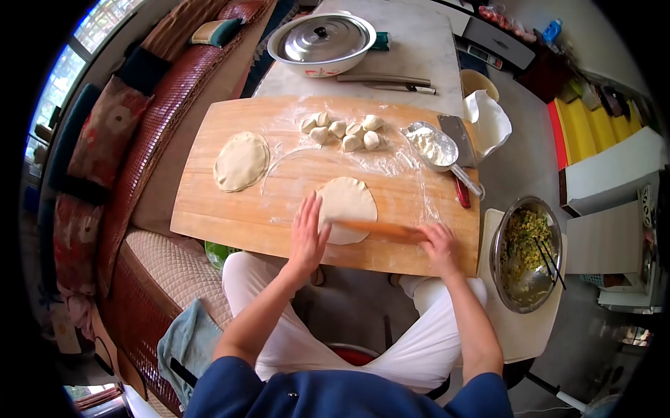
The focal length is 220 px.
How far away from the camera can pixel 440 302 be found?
49.0 centimetres

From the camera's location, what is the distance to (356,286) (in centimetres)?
92.3

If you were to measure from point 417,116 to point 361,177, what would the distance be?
0.908 ft

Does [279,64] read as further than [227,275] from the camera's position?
Yes

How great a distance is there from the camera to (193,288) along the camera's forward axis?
578 mm

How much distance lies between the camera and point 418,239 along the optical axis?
1.537ft

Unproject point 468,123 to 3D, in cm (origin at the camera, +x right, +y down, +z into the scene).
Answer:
(39.9, -31.4, 57.4)

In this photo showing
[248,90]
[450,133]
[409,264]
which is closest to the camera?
[409,264]

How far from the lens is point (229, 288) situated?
1.473ft

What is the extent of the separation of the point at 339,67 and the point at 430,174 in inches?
17.44

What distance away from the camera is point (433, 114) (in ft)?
1.904

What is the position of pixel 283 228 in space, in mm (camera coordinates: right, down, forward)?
(-160, 25, 526)

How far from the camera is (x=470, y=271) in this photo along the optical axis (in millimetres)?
496

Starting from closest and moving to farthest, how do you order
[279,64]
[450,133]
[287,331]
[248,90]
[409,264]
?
[287,331] → [409,264] → [450,133] → [279,64] → [248,90]

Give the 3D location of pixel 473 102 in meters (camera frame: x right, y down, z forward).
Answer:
(0.454, -0.419, 0.590)

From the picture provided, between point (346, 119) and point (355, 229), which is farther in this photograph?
point (346, 119)

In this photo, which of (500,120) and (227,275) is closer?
(227,275)

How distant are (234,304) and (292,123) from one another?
52.5 cm

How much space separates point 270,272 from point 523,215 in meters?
0.753

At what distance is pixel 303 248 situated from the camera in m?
0.422

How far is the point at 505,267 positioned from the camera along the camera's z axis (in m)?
0.525

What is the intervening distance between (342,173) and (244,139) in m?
0.324

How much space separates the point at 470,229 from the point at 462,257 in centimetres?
7.8
